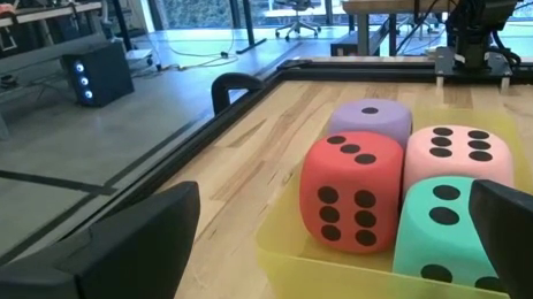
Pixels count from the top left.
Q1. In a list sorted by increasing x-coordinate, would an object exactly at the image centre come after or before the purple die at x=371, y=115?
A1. before

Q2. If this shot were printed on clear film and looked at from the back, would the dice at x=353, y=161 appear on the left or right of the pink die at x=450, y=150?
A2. right

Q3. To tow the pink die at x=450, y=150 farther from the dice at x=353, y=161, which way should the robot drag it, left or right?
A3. right

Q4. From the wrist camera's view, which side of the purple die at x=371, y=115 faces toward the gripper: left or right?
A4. left

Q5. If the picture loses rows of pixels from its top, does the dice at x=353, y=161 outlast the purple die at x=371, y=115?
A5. yes

